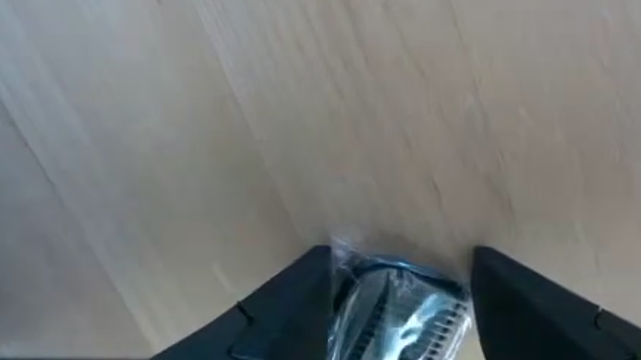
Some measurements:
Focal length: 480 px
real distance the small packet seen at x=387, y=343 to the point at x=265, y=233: 37 millimetres.
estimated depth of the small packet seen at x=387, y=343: 107 millimetres.
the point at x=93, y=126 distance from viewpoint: 97 millimetres.
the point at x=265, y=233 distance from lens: 102 millimetres.
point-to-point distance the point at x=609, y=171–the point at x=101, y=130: 100 millimetres.
